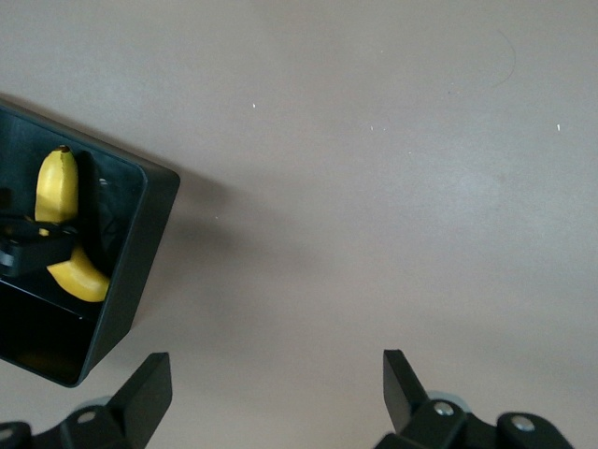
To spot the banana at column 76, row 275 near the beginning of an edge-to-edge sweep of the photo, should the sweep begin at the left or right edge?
left

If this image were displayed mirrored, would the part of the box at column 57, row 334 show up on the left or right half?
right

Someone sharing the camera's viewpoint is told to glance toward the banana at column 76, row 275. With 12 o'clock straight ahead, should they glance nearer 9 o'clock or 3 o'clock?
9 o'clock

